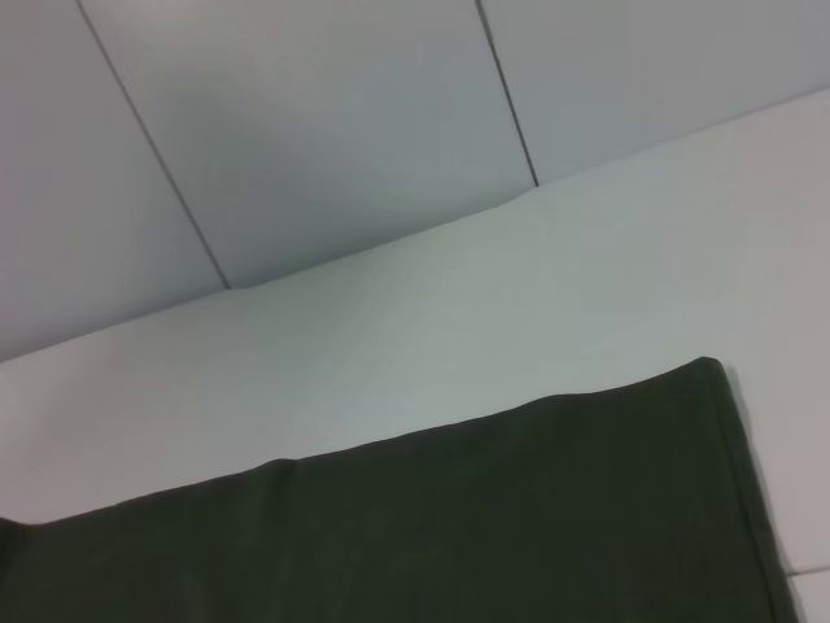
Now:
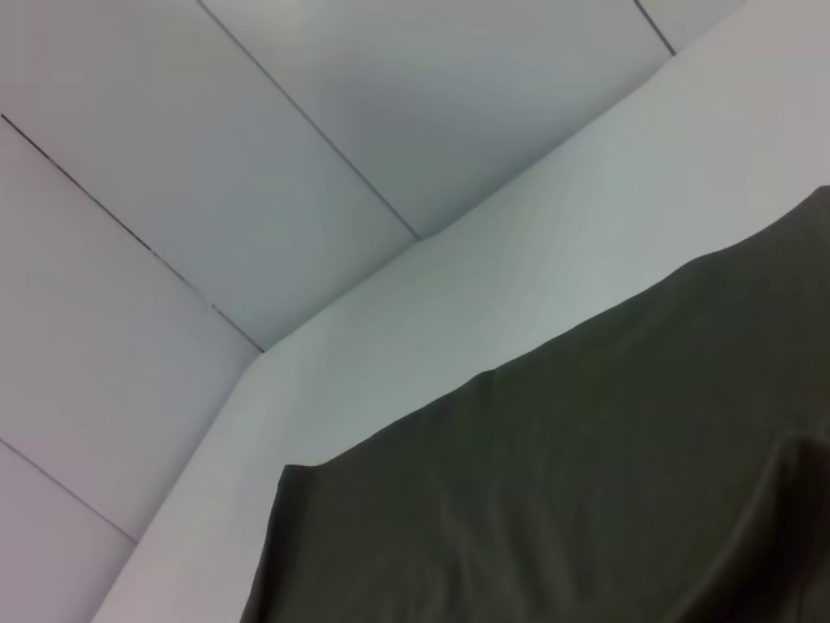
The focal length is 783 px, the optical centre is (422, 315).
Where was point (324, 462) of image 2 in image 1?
[43, 523]
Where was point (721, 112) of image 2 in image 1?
[586, 253]
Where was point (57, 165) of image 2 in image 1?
out of view
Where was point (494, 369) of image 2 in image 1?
[297, 460]
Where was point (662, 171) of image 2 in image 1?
[519, 293]
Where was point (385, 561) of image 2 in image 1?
out of view
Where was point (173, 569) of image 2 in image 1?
out of view
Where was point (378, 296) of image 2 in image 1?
[162, 337]
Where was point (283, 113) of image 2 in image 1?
[114, 102]
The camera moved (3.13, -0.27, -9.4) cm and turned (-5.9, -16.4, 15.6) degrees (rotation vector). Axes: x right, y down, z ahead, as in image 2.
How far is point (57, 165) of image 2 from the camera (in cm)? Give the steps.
Same point in image 1: out of view, so can't triangulate
Depth ≈ 116.9 cm
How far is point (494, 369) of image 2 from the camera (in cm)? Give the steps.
Same point in image 1: (297, 460)
Lens distortion: small
Corrected for the turn = (297, 460) rotated by (5.9, 16.4, -15.6) degrees = (553, 376)
Parallax in x = 553 - 494 = 59 px
Pixels from centre = 553 - 422 = 131 px
Depth = (focal length · move right - pixels from centre · move ahead) / parallax = (783 · 3.13 - 131 · (-9.4)) / 59 = (2450.79 - (-1231.4)) / 59 = 3682.19 / 59 = 62.4 cm
